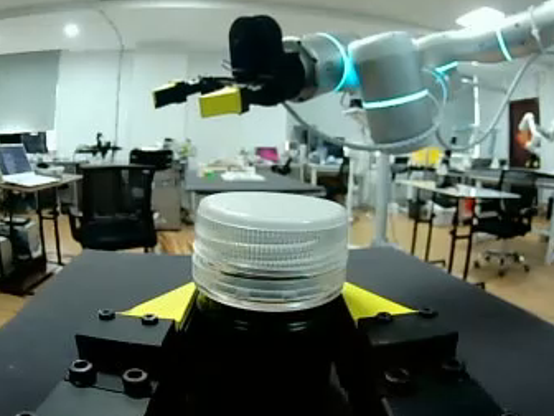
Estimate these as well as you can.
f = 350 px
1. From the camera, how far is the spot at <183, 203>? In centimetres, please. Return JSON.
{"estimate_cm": 366.9}
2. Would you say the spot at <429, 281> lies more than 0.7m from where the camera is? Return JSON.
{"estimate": false}
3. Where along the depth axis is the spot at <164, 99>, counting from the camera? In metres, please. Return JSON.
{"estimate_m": 0.381}
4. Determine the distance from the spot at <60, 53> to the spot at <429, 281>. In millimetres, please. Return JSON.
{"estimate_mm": 4701}
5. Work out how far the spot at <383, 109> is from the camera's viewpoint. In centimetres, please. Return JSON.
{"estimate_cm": 44.0}
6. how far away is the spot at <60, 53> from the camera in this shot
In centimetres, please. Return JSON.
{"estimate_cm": 352.6}
